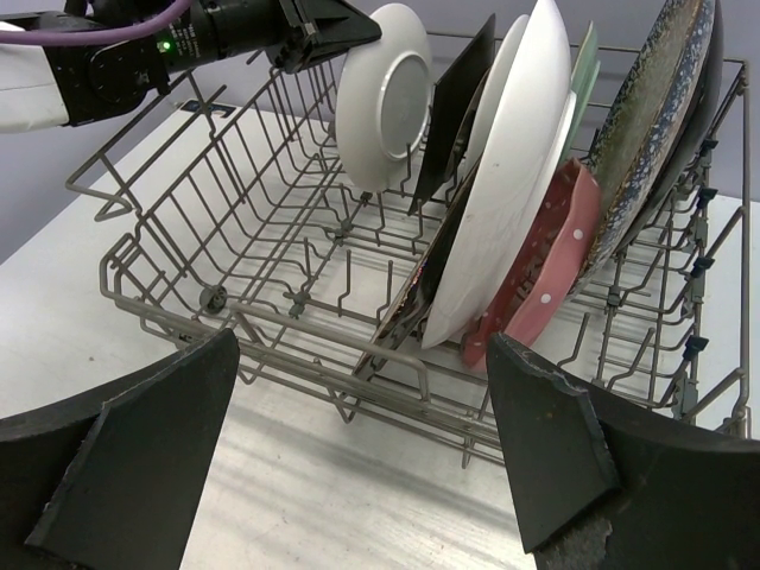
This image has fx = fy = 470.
<question>The white oval plate seen at (505, 201), left or right of the fingertips, and how much, in mm? A rough figure will do.</question>
<answer>From here, 67 mm to the right.</answer>
<question>What is the forward (approach-axis) distance from the jaw tips to the speckled plate seen at (682, 46), in mm? A rough figure will do.</question>
<answer>That'd be 190 mm.</answer>
<question>How far ahead, along the approach direction, is the white oval plate seen at (505, 201) from the gripper fingers, in mm? A rough figure will do.</question>
<answer>About 97 mm, forward only.</answer>
<question>Is the target, the speckled plate seen at (682, 46), left or right of where the fingers are?</question>
<answer>Going by the photo, right.</answer>
